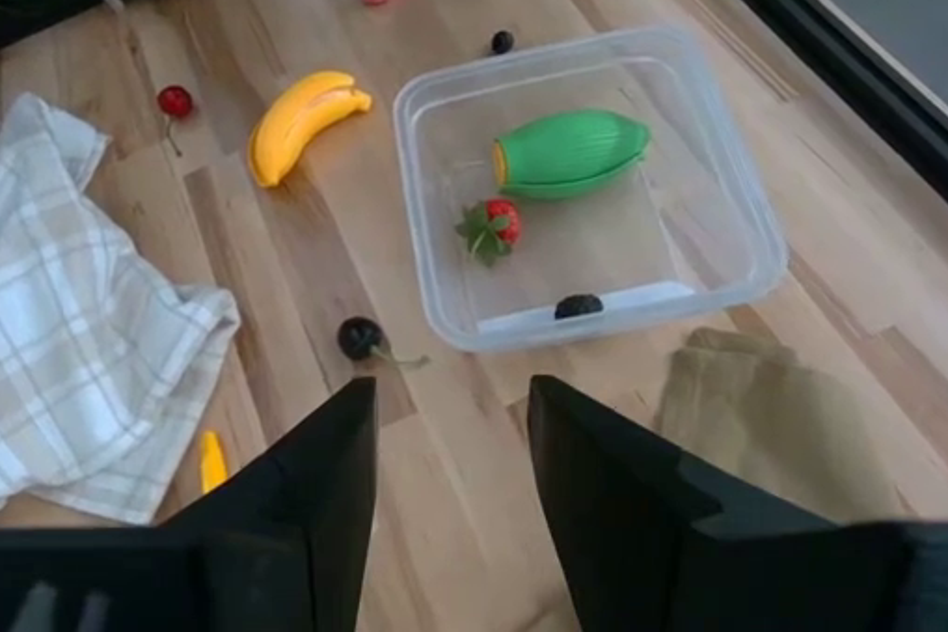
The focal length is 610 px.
Depth-wise, along the approach, the red cherry lies in front of the fingers by thirty-seven centimetres.
Depth-wise, along the approach, the checked cloth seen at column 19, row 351 lies in front of the fingers by twenty-one centimetres.
Depth-wise, along the approach, the strawberry lies in front of the fingers by twenty-four centimetres.
Depth-wise, along the approach, the tub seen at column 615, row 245 lies in front of the fingers by twenty-five centimetres.
Relative to my fingers, the red cherry is on my left.
In the gripper's frame, the red cherry sits relative to its pointing line, up or down, at three centimetres up.
